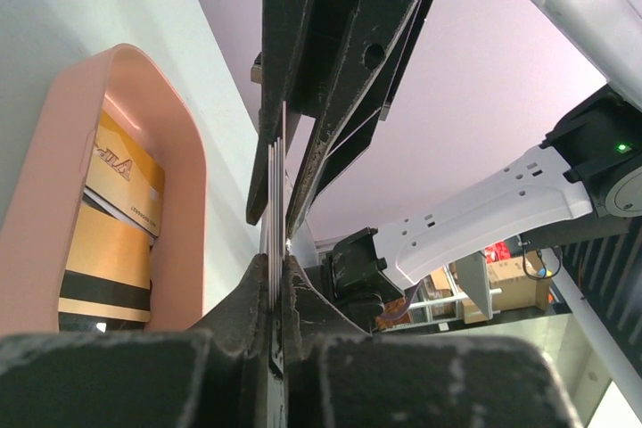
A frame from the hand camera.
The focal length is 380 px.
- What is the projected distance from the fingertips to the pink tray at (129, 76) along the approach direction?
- ~12.7 cm.
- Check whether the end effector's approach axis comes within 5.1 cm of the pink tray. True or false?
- False.
